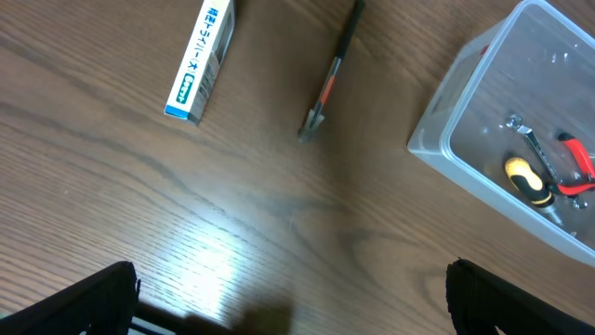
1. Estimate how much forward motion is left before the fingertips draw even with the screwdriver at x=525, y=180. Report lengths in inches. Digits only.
11
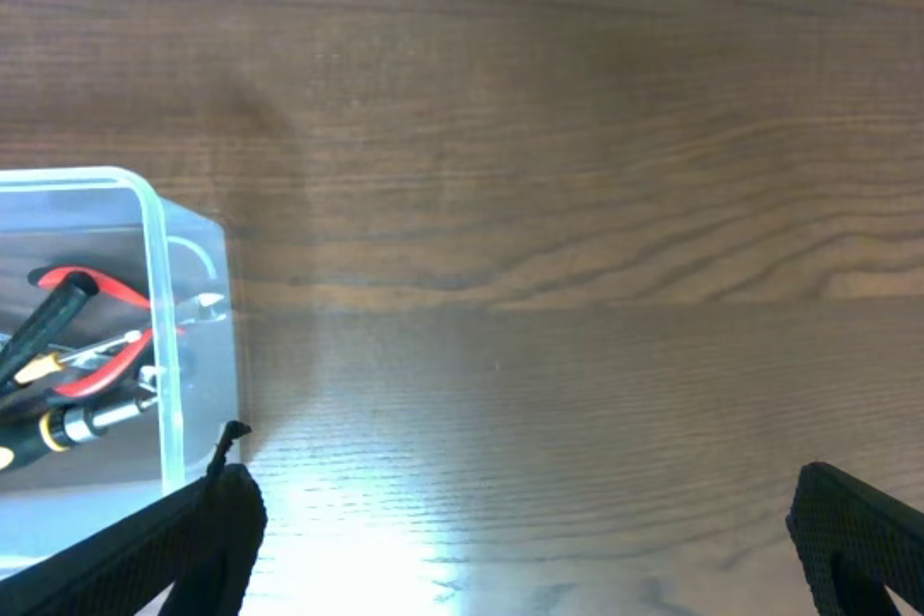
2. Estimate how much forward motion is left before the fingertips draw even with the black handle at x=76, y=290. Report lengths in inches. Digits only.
9
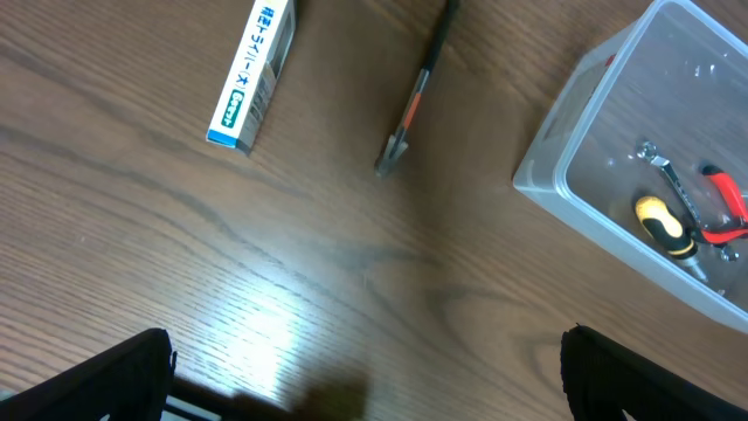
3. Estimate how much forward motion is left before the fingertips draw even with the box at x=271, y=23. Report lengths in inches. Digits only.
9
